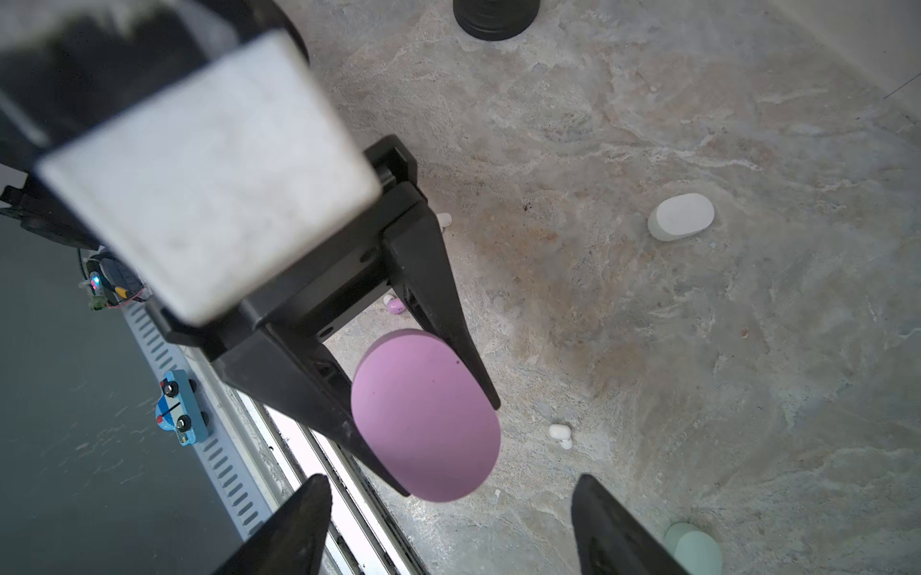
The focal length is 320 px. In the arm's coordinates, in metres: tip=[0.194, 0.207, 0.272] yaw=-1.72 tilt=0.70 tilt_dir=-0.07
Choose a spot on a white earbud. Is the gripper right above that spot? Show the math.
White earbud: pixel (561, 434)
Going straight down, the gripper lands at: (451, 470)
Gap right in the image ≈ 0.099 m
Gap up in the image ≈ -0.015 m, ignoring height (the point only appears above the landing spot because of the viewpoint)
Image right, in the arm's axes = (cos(yaw), sin(yaw)) = (cos(-1.72), sin(-1.72)) = (-0.149, -0.989)
Image up, in the arm's axes = (-sin(yaw), cos(yaw)) = (0.989, -0.149)
Move = gap right × image right + gap up × image up = 0.099 × (-0.149, -0.989) + (-0.015) × (0.989, -0.149) = (-0.030, -0.096) m
Target = tip + move = (0.194, 0.207) + (-0.030, -0.096) = (0.164, 0.111) m
Distance to move = √((-0.030)² + (-0.096)²) = 0.101 m
Lined up (within 0.02 m)? 0.101 ≥ 0.02, so no
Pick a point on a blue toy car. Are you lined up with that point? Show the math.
Blue toy car: pixel (179, 408)
Going straight down, the gripper lands at: (451, 470)
Gap right in the image ≈ -0.309 m
Gap up in the image ≈ 0.004 m
Image right, in the arm's axes = (cos(yaw), sin(yaw)) = (cos(-1.72), sin(-1.72)) = (-0.149, -0.989)
Image up, in the arm's axes = (-sin(yaw), cos(yaw)) = (0.989, -0.149)
Move = gap right × image right + gap up × image up = -0.309 × (-0.149, -0.989) + 0.004 × (0.989, -0.149) = (0.050, 0.305) m
Target = tip + move = (0.194, 0.207) + (0.050, 0.305) = (0.244, 0.512) m
Distance to move = √(0.050² + 0.305²) = 0.309 m
Lined up (within 0.02 m)? 0.309 ≥ 0.02, so no
